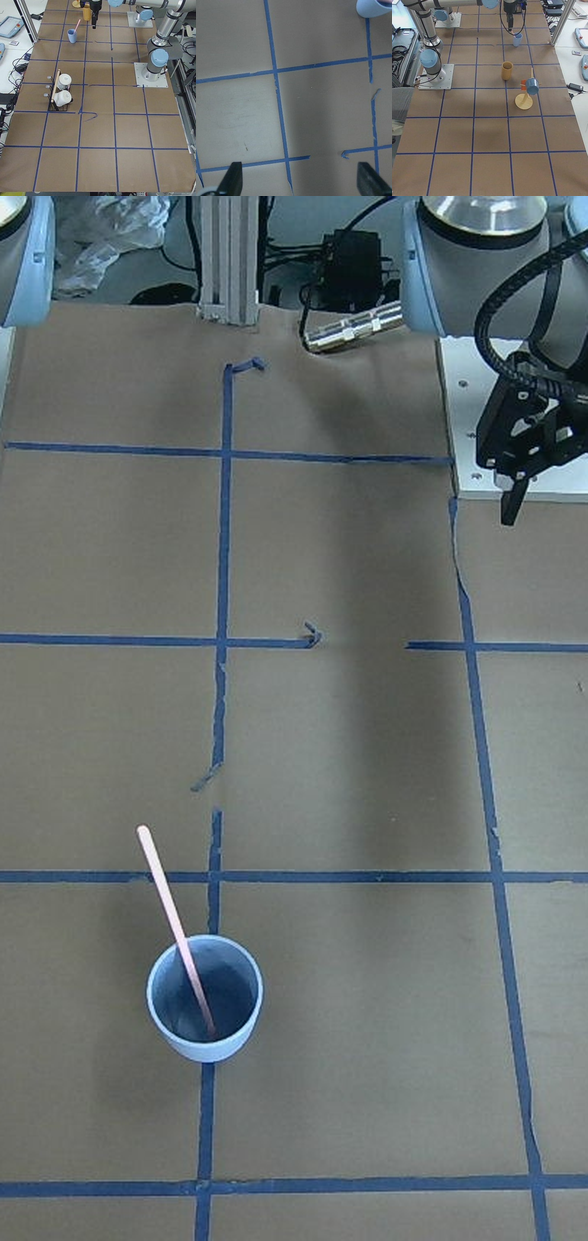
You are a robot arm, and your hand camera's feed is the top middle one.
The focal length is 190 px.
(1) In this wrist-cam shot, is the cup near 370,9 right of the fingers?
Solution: Yes
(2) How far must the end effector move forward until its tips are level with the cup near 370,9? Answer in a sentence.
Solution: Counting only the direction the gripper points, the cup near 370,9 is ahead of the jaw tips by 26.2 centimeters.
